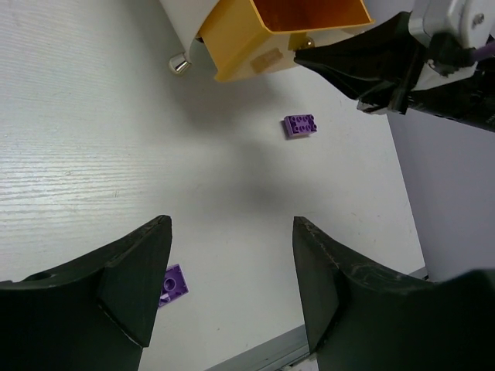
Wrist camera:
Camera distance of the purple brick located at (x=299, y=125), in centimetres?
About 49.5 centimetres.

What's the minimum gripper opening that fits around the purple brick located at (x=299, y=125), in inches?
Probably around 1.4 inches.

